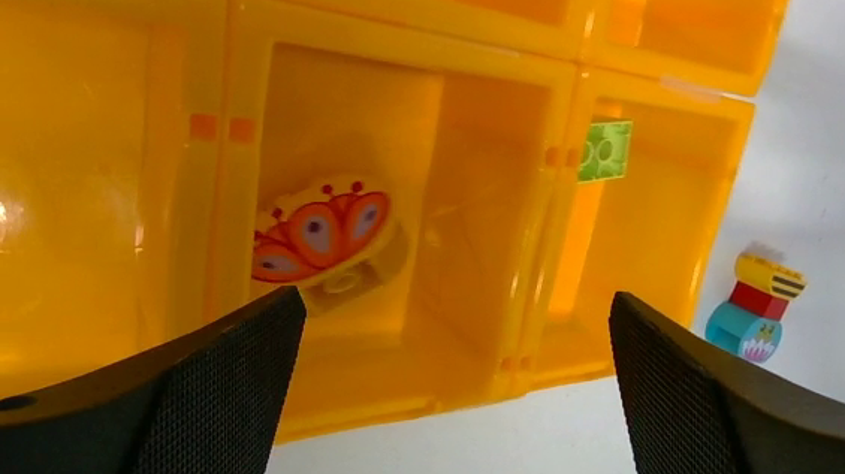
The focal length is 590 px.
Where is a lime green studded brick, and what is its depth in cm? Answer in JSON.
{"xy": [609, 136], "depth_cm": 31.2}
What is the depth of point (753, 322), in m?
0.455
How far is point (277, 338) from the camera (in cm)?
13.4
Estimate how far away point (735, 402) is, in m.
0.080
